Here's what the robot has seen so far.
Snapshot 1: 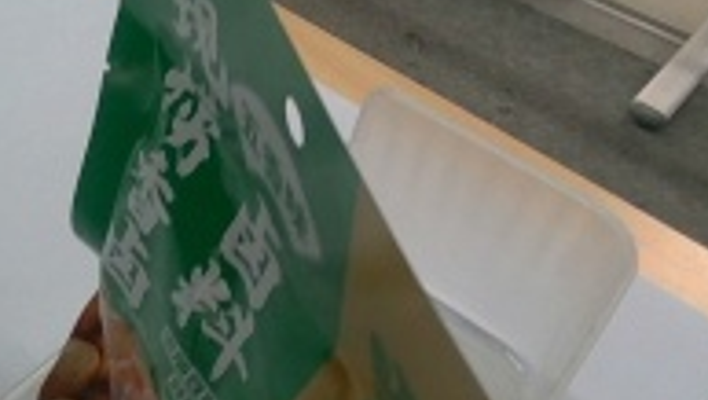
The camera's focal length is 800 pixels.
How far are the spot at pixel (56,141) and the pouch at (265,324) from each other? about 29.1 cm
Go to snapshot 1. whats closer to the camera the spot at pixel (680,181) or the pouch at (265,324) the pouch at (265,324)
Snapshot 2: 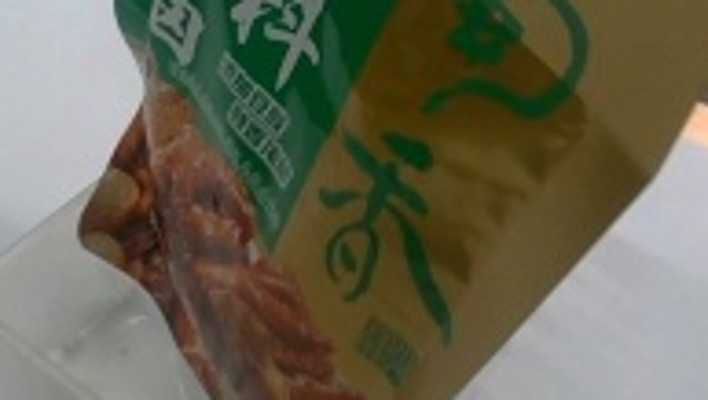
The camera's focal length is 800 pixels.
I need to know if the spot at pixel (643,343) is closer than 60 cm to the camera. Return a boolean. true
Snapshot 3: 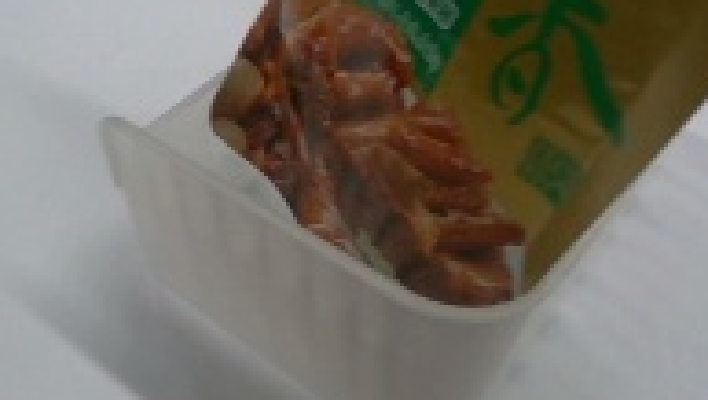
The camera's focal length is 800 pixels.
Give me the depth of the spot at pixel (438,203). about 21.8 cm
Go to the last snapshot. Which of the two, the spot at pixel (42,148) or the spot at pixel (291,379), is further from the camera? the spot at pixel (42,148)
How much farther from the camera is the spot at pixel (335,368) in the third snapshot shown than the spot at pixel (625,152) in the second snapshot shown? 11.3 cm
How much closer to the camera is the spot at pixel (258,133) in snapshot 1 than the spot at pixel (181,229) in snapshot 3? 9.0 cm
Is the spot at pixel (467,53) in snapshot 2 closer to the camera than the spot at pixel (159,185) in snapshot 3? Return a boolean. true
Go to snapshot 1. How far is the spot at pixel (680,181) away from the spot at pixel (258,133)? about 137.0 cm
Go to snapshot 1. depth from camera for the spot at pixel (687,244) about 44.8 cm
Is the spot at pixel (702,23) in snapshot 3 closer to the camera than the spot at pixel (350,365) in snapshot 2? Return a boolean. true
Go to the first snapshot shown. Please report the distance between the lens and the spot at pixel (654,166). about 141.5 cm
